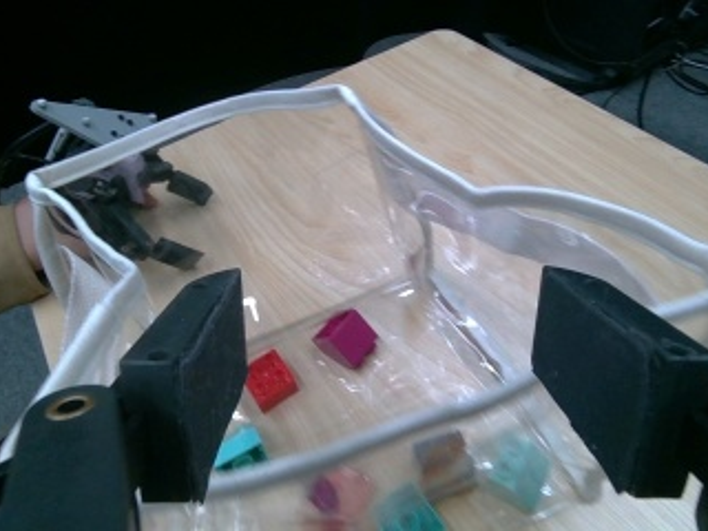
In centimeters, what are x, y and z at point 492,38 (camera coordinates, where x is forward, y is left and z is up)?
(165.3, -47.6, 78.2)

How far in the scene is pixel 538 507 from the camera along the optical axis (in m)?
0.293

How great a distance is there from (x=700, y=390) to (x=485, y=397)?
2.63 inches

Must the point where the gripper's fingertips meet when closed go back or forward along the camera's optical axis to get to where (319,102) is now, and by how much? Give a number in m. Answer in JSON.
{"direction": "forward", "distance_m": 0.131}

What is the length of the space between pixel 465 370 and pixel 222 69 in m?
1.283

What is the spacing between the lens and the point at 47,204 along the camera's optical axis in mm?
216

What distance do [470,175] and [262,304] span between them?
240mm

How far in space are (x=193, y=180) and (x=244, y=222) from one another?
0.064 m

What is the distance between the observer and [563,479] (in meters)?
0.301

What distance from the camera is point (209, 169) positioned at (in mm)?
517

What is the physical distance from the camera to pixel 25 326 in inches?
47.55

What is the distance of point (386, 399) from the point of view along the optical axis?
343 millimetres

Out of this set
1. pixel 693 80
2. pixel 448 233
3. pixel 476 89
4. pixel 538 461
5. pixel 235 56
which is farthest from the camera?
pixel 693 80

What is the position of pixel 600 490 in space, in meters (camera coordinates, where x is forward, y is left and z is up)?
(0.288, -0.148, -0.135)

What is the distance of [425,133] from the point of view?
0.525m

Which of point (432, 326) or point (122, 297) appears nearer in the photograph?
point (122, 297)

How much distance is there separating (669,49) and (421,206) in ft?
5.751

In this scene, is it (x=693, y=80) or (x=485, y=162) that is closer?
(x=485, y=162)

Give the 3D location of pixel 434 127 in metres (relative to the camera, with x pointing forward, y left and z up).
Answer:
(0.531, -0.089, 0.153)

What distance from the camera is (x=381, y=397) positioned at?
344 millimetres

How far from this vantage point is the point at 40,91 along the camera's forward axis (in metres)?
1.173

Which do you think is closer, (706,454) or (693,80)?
(706,454)

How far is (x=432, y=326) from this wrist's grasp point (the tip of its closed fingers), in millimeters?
273

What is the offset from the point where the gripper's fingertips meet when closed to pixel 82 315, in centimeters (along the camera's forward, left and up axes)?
(11.4, 13.6, -1.7)

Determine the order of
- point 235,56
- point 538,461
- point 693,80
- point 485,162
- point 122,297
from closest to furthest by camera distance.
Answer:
point 122,297, point 538,461, point 485,162, point 235,56, point 693,80

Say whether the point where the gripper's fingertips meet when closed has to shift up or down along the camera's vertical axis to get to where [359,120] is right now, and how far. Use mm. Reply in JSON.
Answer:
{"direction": "up", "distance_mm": 75}

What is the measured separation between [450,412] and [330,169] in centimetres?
40.3
